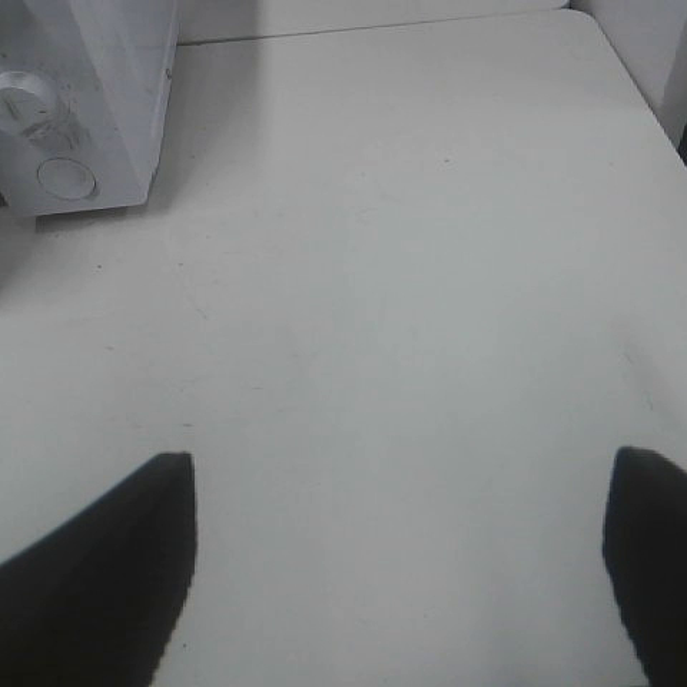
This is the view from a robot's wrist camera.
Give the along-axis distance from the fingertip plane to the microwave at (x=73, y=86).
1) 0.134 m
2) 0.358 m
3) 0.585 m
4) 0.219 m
2)

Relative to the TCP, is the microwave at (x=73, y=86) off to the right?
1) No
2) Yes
1)

